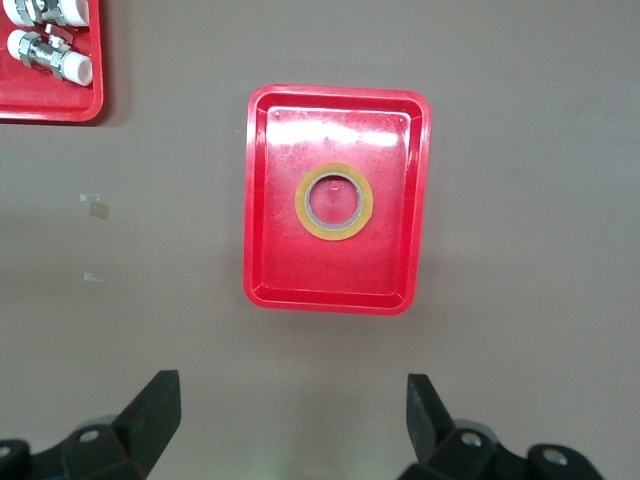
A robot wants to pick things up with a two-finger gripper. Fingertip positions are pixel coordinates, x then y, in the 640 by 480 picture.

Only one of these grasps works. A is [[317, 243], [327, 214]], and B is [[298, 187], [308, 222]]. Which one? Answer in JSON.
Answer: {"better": "A", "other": "too_narrow"}

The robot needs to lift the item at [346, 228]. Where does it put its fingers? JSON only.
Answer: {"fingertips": [[350, 203], [378, 206]]}

